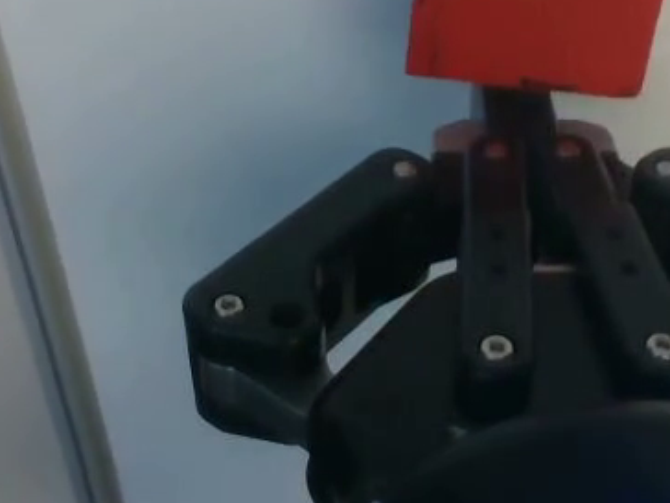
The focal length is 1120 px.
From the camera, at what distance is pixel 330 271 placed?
0.548ft

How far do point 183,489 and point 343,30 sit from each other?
0.189 m

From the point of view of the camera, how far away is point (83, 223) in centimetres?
33.5

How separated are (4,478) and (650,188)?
30.2 centimetres

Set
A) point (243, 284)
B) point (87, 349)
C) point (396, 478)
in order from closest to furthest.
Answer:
point (396, 478), point (243, 284), point (87, 349)

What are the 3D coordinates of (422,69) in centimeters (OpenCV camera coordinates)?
(1.5, -3.2, 19.4)

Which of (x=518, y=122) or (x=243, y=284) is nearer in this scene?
(x=243, y=284)

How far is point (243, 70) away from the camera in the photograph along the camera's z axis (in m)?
0.297

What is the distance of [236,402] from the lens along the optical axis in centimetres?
15.9

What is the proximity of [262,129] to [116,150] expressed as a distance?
0.142 feet

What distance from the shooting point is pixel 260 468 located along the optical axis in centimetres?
38.7

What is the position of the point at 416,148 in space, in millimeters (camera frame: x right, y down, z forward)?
(22, -28, 302)

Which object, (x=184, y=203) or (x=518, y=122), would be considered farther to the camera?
(x=184, y=203)

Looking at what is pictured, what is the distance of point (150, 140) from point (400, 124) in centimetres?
7.1

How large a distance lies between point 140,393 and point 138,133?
100mm

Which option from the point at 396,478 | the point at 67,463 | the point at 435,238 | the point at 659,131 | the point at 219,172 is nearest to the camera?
the point at 396,478

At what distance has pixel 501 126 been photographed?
7.49 inches

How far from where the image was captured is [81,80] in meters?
0.307

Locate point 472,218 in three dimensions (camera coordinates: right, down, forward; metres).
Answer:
(0.020, -0.005, 0.159)

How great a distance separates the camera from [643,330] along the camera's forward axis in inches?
5.26

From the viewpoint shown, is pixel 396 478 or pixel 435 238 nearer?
pixel 396 478

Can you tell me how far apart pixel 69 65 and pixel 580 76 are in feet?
0.528

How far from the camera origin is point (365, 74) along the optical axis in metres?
0.292
